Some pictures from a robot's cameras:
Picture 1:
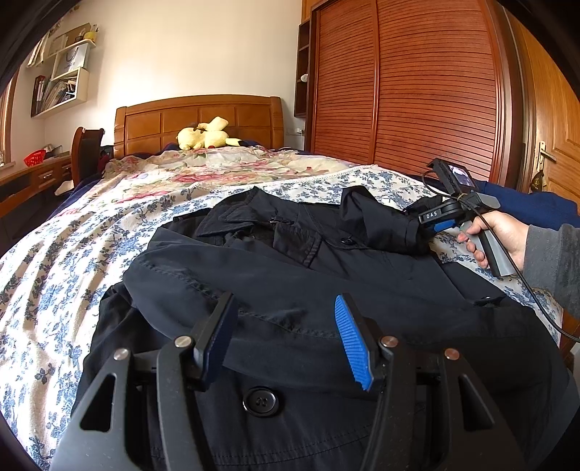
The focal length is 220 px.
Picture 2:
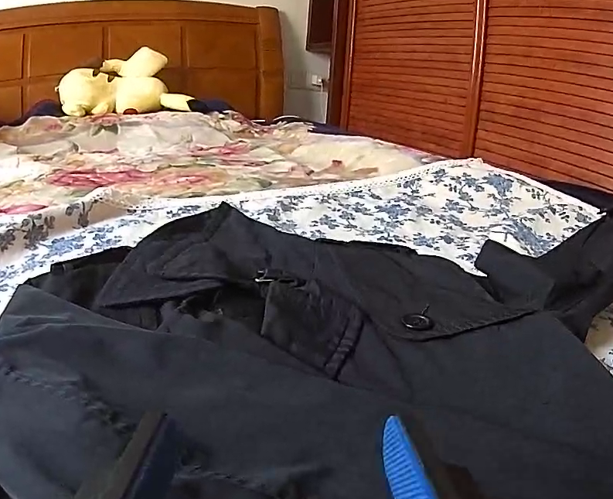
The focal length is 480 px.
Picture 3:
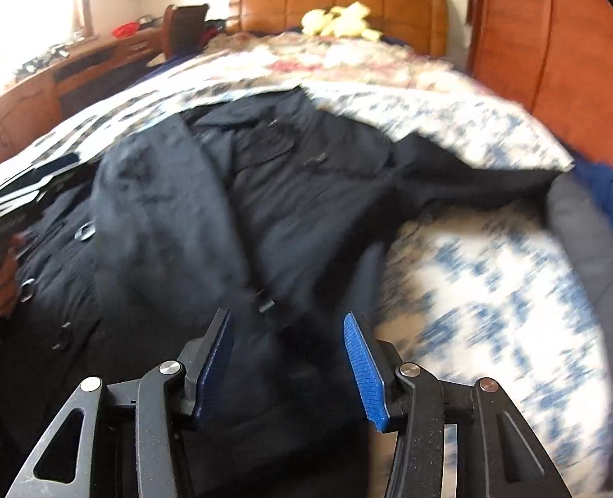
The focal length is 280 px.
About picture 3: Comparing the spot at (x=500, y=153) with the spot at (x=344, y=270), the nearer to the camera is the spot at (x=344, y=270).
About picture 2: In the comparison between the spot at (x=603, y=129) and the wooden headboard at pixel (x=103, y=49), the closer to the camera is the spot at (x=603, y=129).
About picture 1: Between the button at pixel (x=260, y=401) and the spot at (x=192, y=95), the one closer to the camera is the button at pixel (x=260, y=401).
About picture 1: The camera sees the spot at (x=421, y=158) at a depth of 809 mm.
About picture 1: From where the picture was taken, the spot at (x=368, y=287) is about 237 mm away.
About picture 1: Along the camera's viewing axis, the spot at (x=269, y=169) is 981 mm out.
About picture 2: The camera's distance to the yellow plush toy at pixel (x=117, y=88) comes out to 1476 mm.
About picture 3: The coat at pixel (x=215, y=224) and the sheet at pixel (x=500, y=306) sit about 257 mm from each other.
